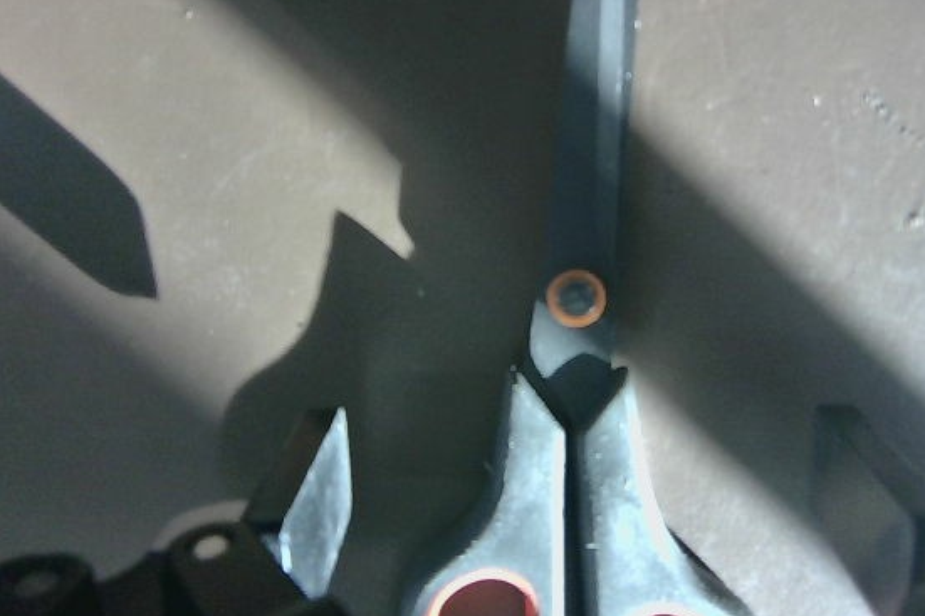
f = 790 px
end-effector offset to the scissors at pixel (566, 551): 0.3cm left, 1.9cm down and 1.6cm back
